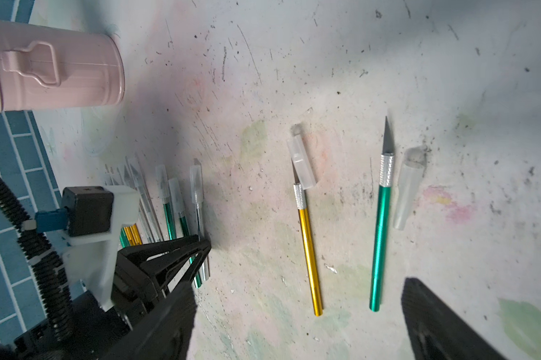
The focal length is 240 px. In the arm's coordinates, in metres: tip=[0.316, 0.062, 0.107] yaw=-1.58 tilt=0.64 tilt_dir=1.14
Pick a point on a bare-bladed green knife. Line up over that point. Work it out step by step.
Bare-bladed green knife: pixel (380, 227)
Spot straight below the gripper: (371, 202)
Error right in the image: about 0.009 m
Error up in the image: about -0.014 m
Image right, in the arm's axes = (cos(yaw), sin(yaw)) = (cos(-1.58), sin(-1.58)) = (-0.009, -1.000)
Image up, in the arm's axes = (-sin(yaw), cos(yaw)) = (1.000, -0.009)
Move = error right * image right + error up * image up = 0.009 * (-0.009, -1.000) + (-0.014) * (1.000, -0.009) = (-0.014, -0.009) m
Goal = tip + move = (0.316, 0.062) + (-0.014, -0.009) = (0.302, 0.053) m
Distance to move = sqrt((-0.014)^2 + (-0.009)^2) = 0.017 m
Lined up before moving (within 0.02 m)? 0.017 < 0.02, so yes
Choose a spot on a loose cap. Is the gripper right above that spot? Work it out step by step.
Loose cap: pixel (407, 190)
Spot straight below the gripper: (371, 202)
Error right in the image: about 0.025 m
Error up in the image: about 0.017 m
Image right, in the arm's axes = (cos(yaw), sin(yaw)) = (cos(-1.58), sin(-1.58)) = (-0.009, -1.000)
Image up, in the arm's axes = (-sin(yaw), cos(yaw)) = (1.000, -0.009)
Move = error right * image right + error up * image up = 0.025 * (-0.009, -1.000) + 0.017 * (1.000, -0.009) = (0.017, -0.025) m
Goal = tip + move = (0.316, 0.062) + (0.017, -0.025) = (0.333, 0.037) m
Distance to move = sqrt(0.017^2 + (-0.025)^2) = 0.030 m
Lined up (within 0.02 m)? 0.030 >= 0.02, so no
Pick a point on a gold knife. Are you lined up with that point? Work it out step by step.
Gold knife: pixel (308, 245)
Spot straight below the gripper: (371, 202)
Error right in the image: about -0.049 m
Error up in the image: about -0.048 m
Image right, in the arm's axes = (cos(yaw), sin(yaw)) = (cos(-1.58), sin(-1.58)) = (-0.009, -1.000)
Image up, in the arm's axes = (-sin(yaw), cos(yaw)) = (1.000, -0.009)
Move = error right * image right + error up * image up = -0.049 * (-0.009, -1.000) + (-0.048) * (1.000, -0.009) = (-0.048, 0.049) m
Goal = tip + move = (0.316, 0.062) + (-0.048, 0.049) = (0.268, 0.111) m
Distance to move = sqrt((-0.048)^2 + 0.049^2) = 0.069 m
Lined up (within 0.02 m)? 0.069 >= 0.02, so no
